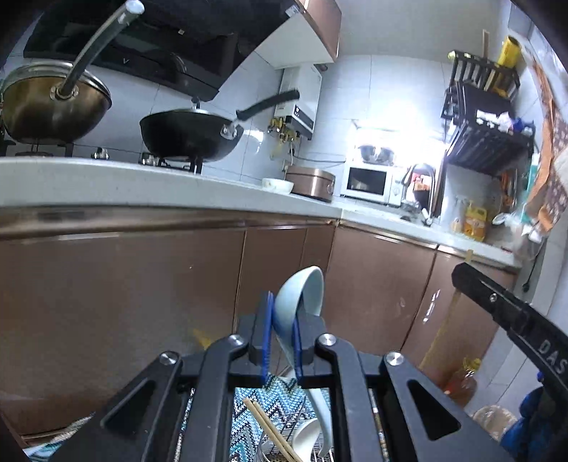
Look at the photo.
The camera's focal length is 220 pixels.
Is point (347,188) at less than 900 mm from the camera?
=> No
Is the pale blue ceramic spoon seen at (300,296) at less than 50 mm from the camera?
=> No
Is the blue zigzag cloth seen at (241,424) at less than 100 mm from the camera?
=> No
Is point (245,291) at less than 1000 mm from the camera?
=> Yes
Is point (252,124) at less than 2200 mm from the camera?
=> Yes
